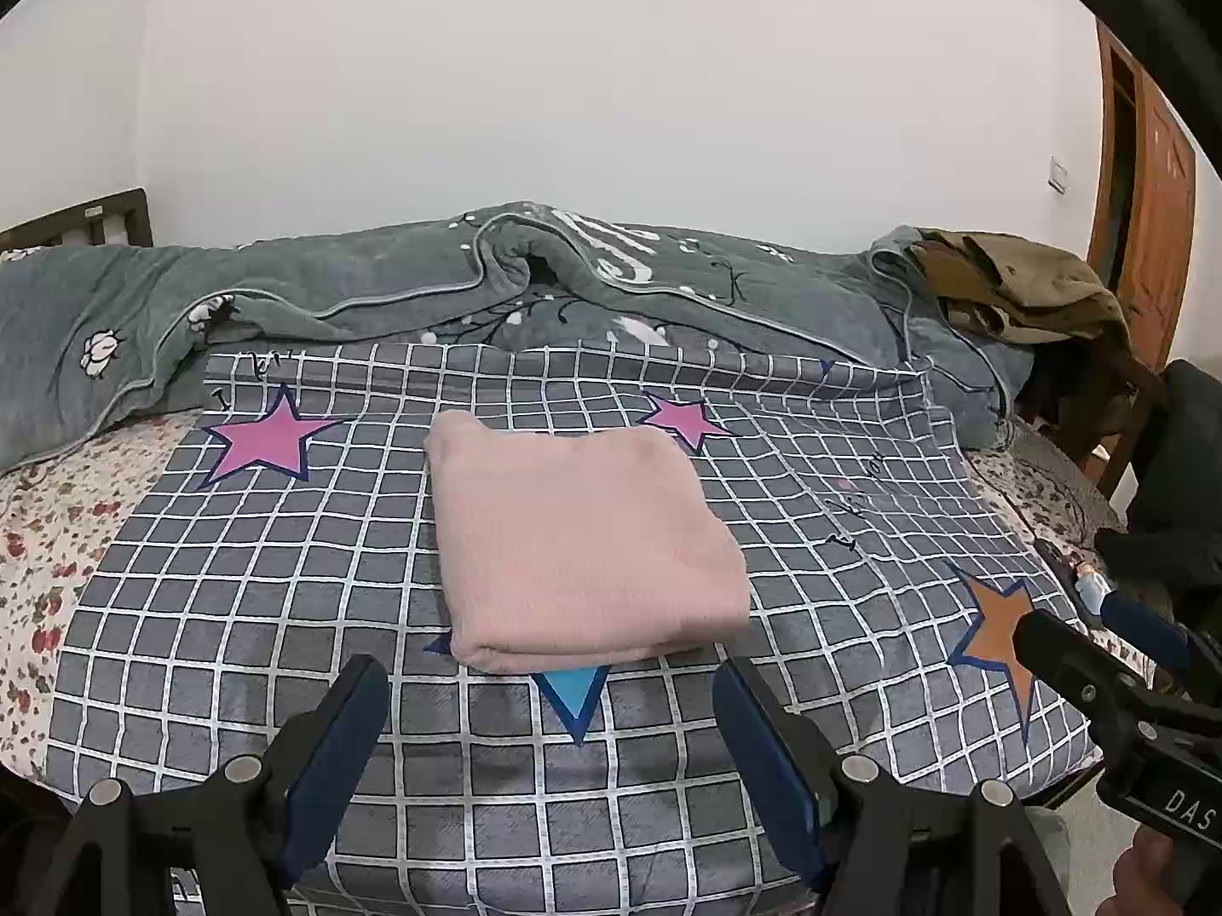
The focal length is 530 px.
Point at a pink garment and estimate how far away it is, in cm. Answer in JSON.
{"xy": [585, 548], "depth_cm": 32.3}
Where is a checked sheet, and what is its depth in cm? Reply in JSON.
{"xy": [287, 616], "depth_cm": 32.4}
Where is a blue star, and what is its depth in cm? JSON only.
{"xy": [573, 693], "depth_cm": 30.8}
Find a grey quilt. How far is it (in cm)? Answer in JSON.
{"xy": [389, 301], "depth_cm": 59.2}
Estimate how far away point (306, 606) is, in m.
0.333
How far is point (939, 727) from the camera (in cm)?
29.7
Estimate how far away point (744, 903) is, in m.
0.240
